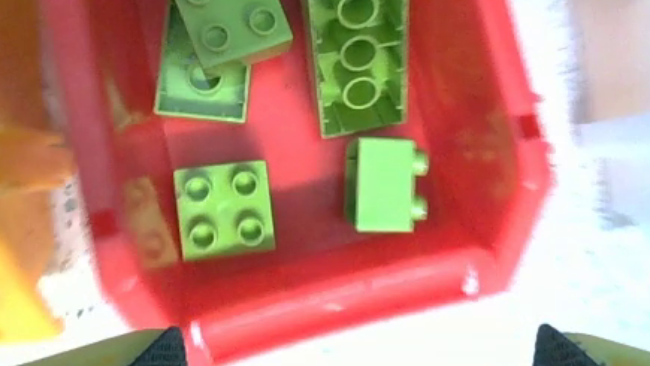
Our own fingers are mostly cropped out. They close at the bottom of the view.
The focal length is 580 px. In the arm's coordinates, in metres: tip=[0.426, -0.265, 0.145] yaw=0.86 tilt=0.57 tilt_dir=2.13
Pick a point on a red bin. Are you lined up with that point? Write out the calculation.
Red bin: at (353, 301)
Where the gripper would land: (307, 274)
Error right in the picture ≈ 0.014 m
Error up in the picture ≈ -0.009 m
Picture right, in the arm's axes = (cos(yaw), sin(yaw)) = (cos(0.86), sin(0.86)) = (0.652, 0.758)
Picture up, in the arm's axes = (-sin(yaw), cos(yaw)) = (-0.758, 0.652)
Move = error right × picture right + error up × picture up = 0.014 × (0.652, 0.758) + (-0.009) × (-0.758, 0.652) = (0.016, 0.005) m
Target = tip + move = (0.426, -0.265) + (0.016, 0.005) = (0.442, -0.260) m
Length of the move = √(0.016² + 0.005²) = 0.017 m
Lined up (within 0.02 m)? 0.017 < 0.02, so yes
